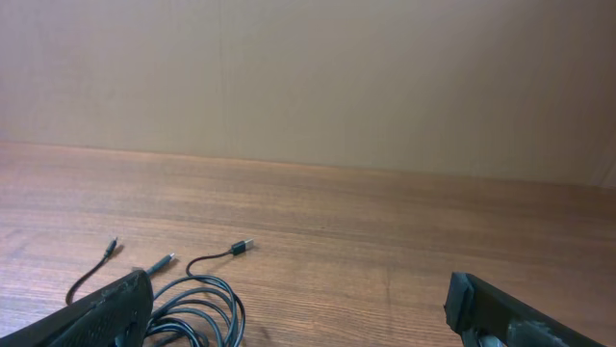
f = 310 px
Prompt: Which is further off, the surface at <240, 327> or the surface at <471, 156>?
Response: the surface at <471, 156>

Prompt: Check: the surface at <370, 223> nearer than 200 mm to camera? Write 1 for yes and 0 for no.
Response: 0

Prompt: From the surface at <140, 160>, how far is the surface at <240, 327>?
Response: around 458 mm

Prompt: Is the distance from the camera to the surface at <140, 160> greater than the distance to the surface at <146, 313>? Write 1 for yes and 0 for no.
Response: 1

